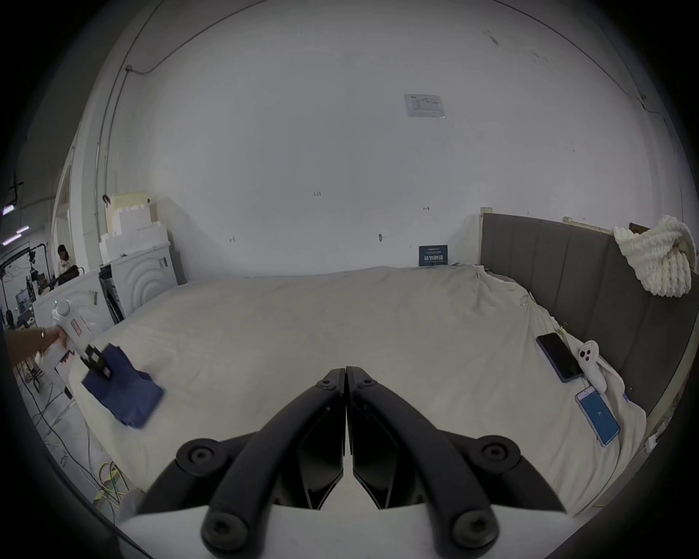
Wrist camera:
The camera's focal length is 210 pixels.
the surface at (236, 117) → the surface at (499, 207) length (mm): 1801
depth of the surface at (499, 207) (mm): 999
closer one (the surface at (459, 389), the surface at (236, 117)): surface at (459, 389)
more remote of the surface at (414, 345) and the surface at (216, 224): surface at (216, 224)
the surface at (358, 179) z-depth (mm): 1065
